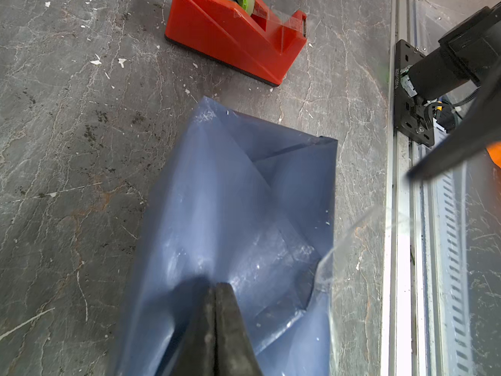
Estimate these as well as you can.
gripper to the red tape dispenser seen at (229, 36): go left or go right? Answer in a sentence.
For alignment with the red tape dispenser seen at (229, 36), the direction of travel is right.

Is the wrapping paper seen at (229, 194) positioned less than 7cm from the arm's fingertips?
Yes

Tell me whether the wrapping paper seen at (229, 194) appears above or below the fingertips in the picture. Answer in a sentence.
In the picture, the wrapping paper seen at (229, 194) is above the fingertips.

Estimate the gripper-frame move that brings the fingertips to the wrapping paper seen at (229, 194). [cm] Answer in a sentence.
In the end effector's frame, the offset from the fingertips to the wrapping paper seen at (229, 194) is 0.6cm right, 3.0cm up and 2.3cm forward.

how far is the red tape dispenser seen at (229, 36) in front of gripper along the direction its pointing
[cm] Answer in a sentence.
The gripper's remaining advance to be level with the red tape dispenser seen at (229, 36) is 23.8cm.

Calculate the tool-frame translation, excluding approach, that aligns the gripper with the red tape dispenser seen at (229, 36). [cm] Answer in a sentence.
To line the gripper up with the red tape dispenser seen at (229, 36) in its own frame, it should move 1.6cm right and 7.4cm up.

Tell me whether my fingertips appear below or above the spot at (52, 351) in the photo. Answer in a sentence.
The fingertips appear above the spot at (52, 351) in the photo.

